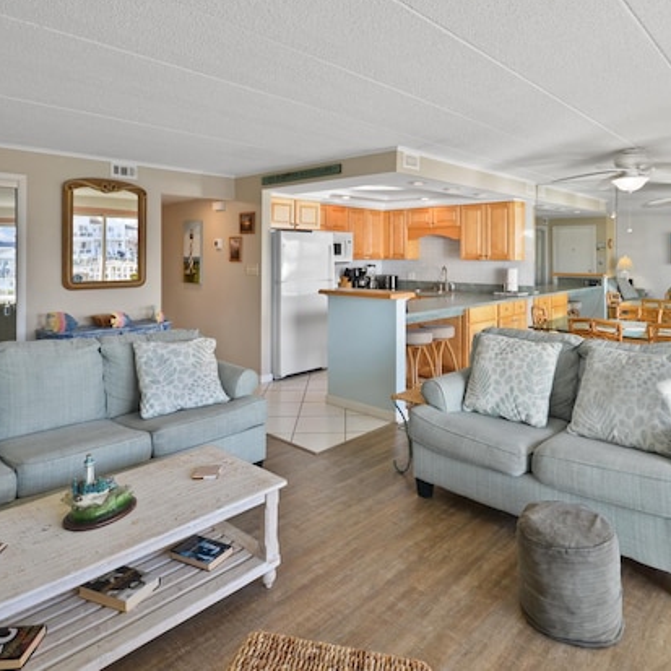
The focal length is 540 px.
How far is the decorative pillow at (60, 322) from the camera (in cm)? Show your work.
Edges: (43, 324), (78, 324)
True span ≈ 30.1 cm
Span in pixels = 78 - 43 = 35 px
Distance = focal length * true span / span in pixels = 540 * 30.1 / 35 = 464.4 cm
